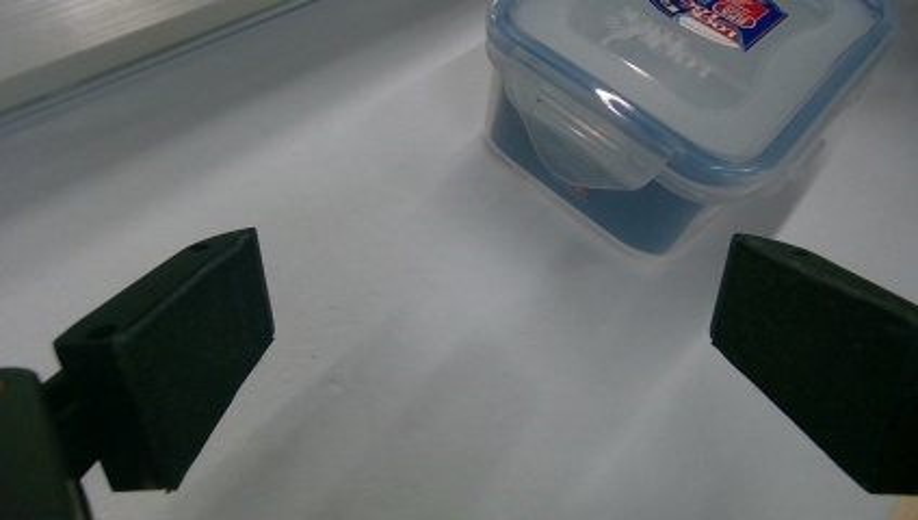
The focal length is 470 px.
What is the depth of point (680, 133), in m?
0.12
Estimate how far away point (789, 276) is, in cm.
7.5
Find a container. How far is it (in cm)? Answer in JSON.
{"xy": [693, 102], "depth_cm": 12.2}
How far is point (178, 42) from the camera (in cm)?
18.0
